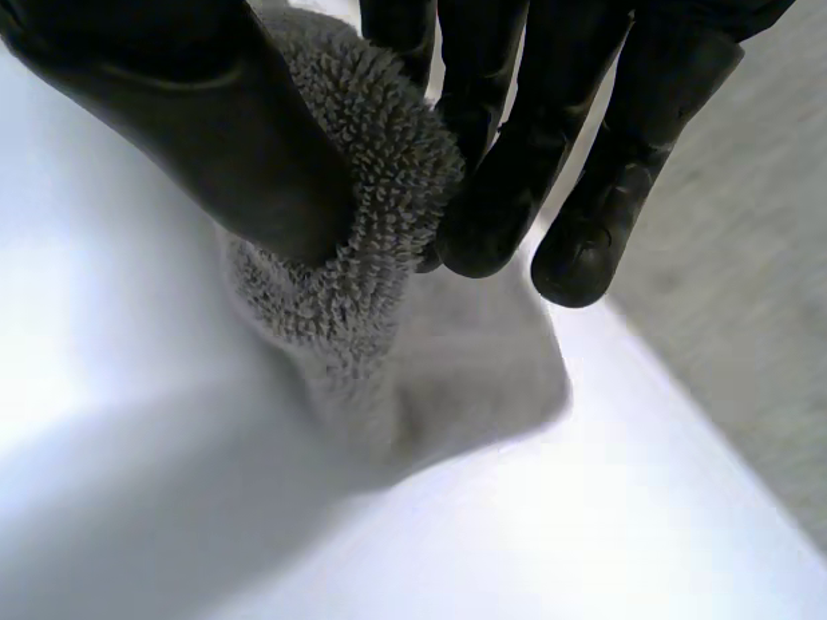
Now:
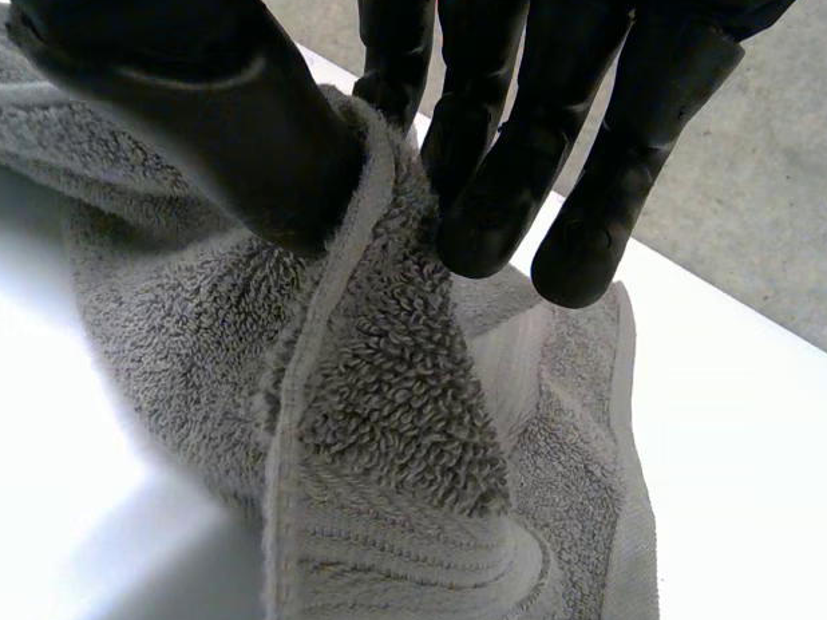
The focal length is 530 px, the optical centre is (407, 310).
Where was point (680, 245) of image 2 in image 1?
[676, 354]
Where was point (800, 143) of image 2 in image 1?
[822, 302]
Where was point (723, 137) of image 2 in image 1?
[751, 268]
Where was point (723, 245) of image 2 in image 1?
[716, 369]
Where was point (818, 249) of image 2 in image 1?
[803, 405]
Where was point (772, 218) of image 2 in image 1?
[771, 361]
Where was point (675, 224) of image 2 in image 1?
[678, 332]
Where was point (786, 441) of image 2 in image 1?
[692, 593]
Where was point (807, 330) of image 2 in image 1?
[767, 474]
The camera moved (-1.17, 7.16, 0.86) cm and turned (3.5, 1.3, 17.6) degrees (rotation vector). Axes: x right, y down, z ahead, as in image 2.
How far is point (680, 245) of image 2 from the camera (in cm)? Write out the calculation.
Match in image 1: (676, 354)
Lens distortion: small
Without the rotation = (676, 354) rotated by (-3.5, -1.3, -17.6) degrees = (667, 304)
Parallax in y = 304 - 245 = 59 px
Pixels from centre = 304 - 310 = -6 px
Depth = (focal length * move down - pixels from centre * move ahead) / parallax = (530 * 7.16 - (-6) * 0.86) / 59 = (3794.8 - (-5.16)) / 59 = 3799.96 / 59 = 64.4 cm
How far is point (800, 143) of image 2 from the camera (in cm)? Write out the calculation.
Match in image 1: (822, 302)
Lens distortion: small
Without the rotation = (822, 302) rotated by (-3.5, -1.3, -17.6) degrees = (784, 213)
Parallax in y = 213 - 143 = 70 px
Pixels from centre = 213 - 310 = -97 px
Depth = (focal length * move down - pixels from centre * move ahead) / parallax = (530 * 7.16 - (-97) * 0.86) / 70 = (3794.8 - (-83.42)) / 70 = 3878.22 / 70 = 55.4 cm
